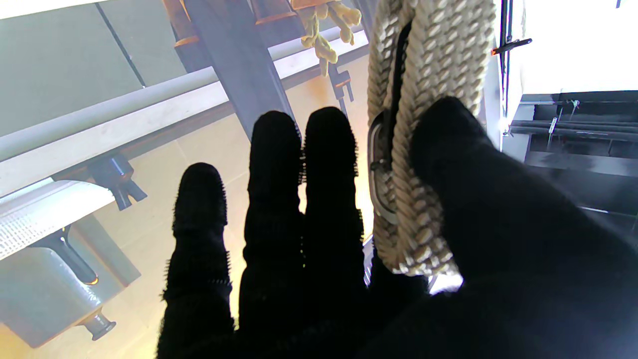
Of pixel (623, 24) and pixel (467, 80), the lower depth value goes to pixel (467, 80).
Pixel (108, 174) has a depth from the camera of 280 mm.
The 3D distance between pixel (623, 24) and pixel (540, 82) comes to 963 mm.
Measured from the camera, pixel (248, 287) is 93 mm away.
The distance separating pixel (248, 287) and pixel (467, 80) is roughly 103 mm.
The estimated depth of pixel (538, 117) from the camera is 3719 mm.
